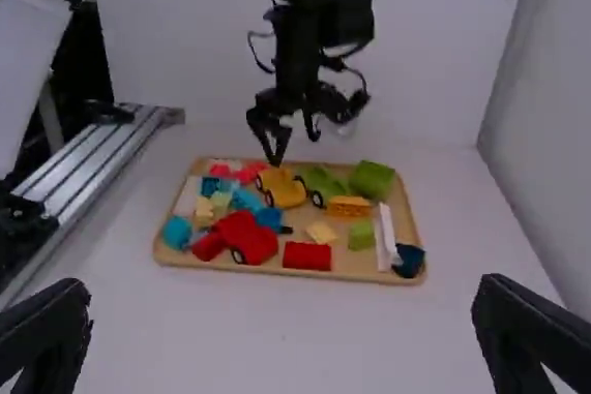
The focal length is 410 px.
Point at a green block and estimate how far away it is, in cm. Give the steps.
Location: (372, 180)
Endpoints: (351, 173), (390, 187)
Apparent size = sqrt((390 - 351)^2 + (187 - 173)^2) = 41 px
Actual size: about 6.7 cm
Distance from the camera = focal length * actual size / apparent size = 410 * 6.7 / 41 = 67.0 cm
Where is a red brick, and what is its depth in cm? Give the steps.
Location: (307, 255)
Endpoints: (284, 254), (331, 258)
Apparent size = sqrt((331 - 284)^2 + (258 - 254)^2) = 47 px
Actual size: about 6.3 cm
Distance from the camera = focal length * actual size / apparent size = 410 * 6.3 / 47 = 55.0 cm
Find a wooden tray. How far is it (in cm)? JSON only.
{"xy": [265, 268], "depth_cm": 53.9}
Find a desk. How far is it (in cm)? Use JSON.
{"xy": [198, 333], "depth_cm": 46.4}
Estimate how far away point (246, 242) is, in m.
0.551
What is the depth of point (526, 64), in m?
0.715
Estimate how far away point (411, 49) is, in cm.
76.9
